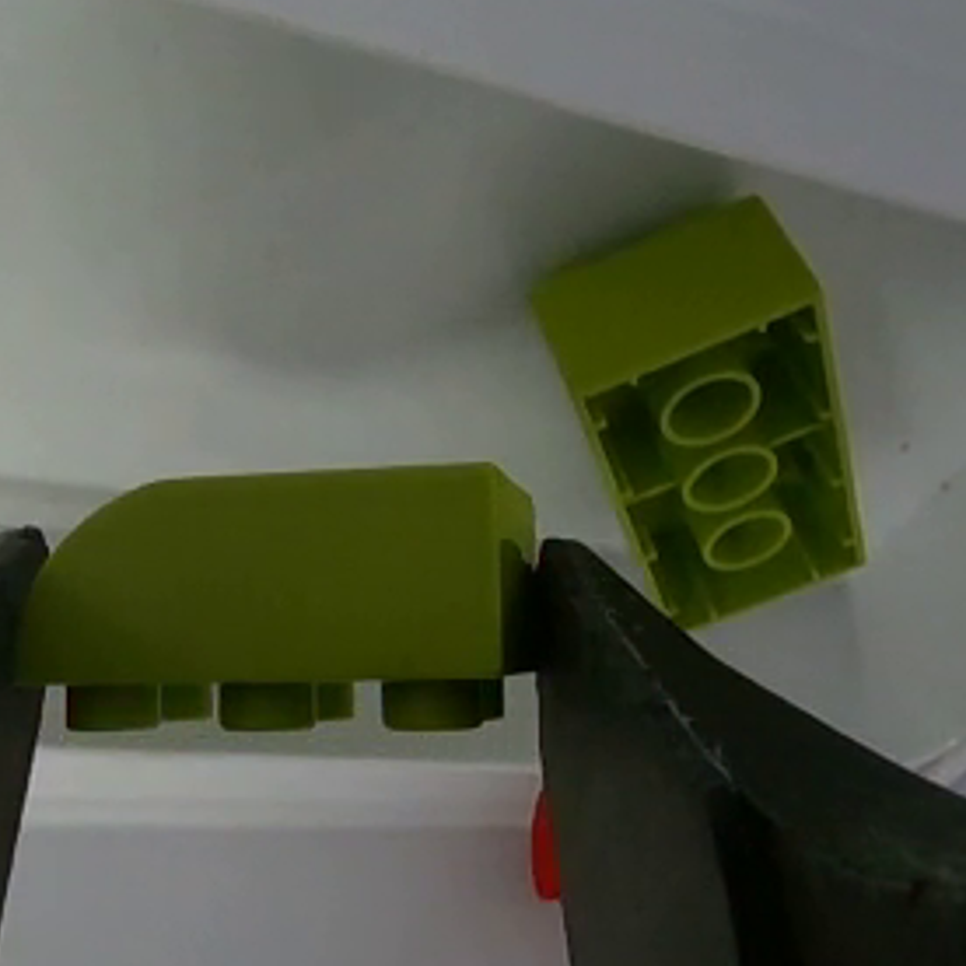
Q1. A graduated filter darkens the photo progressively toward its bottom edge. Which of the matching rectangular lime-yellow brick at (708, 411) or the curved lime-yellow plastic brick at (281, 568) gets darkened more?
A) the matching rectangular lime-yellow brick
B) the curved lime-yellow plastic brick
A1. B) the curved lime-yellow plastic brick

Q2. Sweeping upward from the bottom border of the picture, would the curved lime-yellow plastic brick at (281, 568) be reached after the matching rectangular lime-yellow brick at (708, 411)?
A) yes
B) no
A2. B) no

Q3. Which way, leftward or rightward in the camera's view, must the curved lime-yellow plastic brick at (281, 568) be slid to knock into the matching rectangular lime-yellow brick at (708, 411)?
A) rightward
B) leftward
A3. A) rightward

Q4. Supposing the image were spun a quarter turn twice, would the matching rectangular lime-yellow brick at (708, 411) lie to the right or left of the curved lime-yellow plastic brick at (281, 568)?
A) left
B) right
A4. A) left

